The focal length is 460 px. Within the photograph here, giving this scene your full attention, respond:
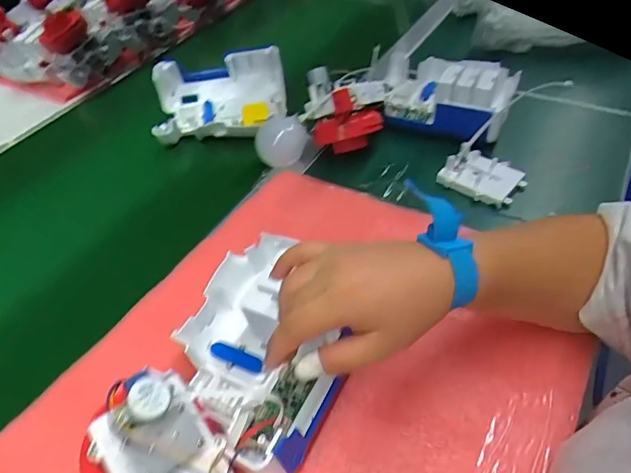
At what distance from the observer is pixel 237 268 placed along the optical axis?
43.9 cm

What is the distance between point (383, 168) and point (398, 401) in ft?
0.989

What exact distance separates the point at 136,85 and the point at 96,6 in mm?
237

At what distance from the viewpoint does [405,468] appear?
0.327 metres

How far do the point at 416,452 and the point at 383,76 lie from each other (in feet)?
1.786

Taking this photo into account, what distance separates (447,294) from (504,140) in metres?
0.358

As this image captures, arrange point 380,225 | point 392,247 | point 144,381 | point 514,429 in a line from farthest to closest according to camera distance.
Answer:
1. point 380,225
2. point 514,429
3. point 392,247
4. point 144,381

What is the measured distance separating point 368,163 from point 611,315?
31.5 cm

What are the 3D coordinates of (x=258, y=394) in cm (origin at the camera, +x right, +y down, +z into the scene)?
(-4.6, 12.6, 36.3)

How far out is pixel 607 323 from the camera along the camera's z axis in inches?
12.72

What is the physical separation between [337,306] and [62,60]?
2.538ft

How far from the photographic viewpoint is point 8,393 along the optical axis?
1.147 m

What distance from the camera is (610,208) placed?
0.353 m

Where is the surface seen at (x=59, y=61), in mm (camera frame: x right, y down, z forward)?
(-446, -305, 795)

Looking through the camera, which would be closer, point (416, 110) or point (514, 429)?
point (514, 429)

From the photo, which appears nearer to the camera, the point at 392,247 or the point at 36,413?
the point at 392,247

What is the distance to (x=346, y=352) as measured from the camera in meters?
0.272

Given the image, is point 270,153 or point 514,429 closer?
point 514,429

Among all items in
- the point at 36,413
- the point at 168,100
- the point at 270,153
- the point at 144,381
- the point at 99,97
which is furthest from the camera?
the point at 99,97

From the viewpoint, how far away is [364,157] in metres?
0.559

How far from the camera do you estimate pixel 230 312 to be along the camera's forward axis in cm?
43.2

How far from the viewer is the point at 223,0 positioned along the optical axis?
3.564 feet

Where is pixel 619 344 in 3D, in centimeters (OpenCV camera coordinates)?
(21.6, 7.7, 32.3)
